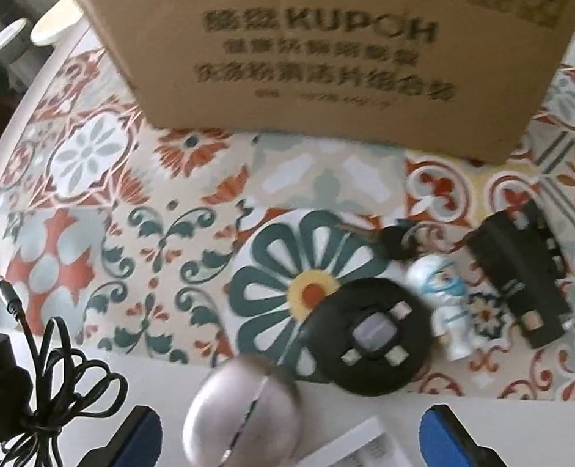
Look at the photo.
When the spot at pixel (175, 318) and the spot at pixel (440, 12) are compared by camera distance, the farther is the spot at pixel (175, 318).
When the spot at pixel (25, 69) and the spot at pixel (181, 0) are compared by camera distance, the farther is the spot at pixel (25, 69).
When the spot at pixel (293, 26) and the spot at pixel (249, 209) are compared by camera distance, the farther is the spot at pixel (249, 209).
